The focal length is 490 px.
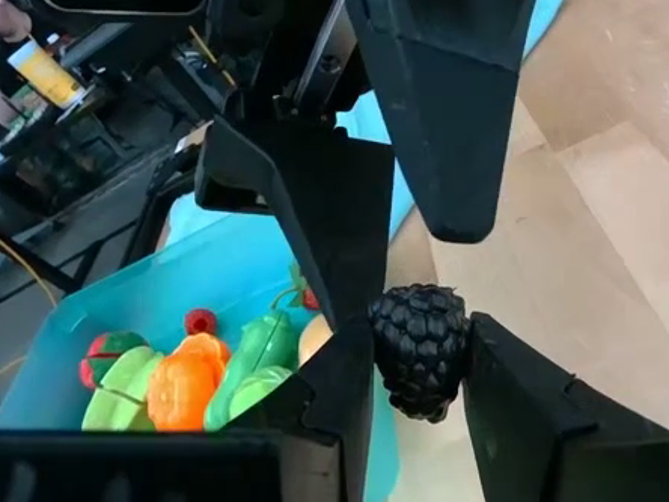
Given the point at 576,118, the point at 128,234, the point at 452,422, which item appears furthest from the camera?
the point at 128,234

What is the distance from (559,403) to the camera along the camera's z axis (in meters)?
0.064

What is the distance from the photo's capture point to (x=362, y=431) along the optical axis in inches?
3.09

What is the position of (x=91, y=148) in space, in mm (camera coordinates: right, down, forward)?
(-1660, -703, 3476)

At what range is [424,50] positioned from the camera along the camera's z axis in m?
0.084

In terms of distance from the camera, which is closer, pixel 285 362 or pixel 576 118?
pixel 285 362

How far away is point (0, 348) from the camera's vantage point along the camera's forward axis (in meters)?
2.813

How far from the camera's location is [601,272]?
23.0 centimetres

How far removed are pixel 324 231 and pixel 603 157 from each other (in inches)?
8.70

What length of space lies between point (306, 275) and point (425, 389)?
4.7 cm

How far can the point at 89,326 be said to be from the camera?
1.286 ft

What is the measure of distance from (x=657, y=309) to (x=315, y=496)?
21.2 centimetres

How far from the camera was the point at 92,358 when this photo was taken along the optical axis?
35.9cm

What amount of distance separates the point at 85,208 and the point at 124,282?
356.1cm

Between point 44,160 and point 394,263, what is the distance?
378.6cm

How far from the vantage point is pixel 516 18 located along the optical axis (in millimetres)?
89

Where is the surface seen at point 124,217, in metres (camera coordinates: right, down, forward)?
(-1.250, -0.198, 3.023)

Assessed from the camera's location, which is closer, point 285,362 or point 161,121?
point 285,362

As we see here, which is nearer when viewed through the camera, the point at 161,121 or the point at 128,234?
the point at 161,121

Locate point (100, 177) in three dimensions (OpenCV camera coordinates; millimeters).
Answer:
(-1645, -521, 3577)

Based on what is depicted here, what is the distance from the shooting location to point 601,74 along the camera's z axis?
318mm

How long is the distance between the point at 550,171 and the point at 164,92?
2.351 metres

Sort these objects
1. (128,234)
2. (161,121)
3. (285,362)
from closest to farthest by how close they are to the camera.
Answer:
(285,362) < (161,121) < (128,234)
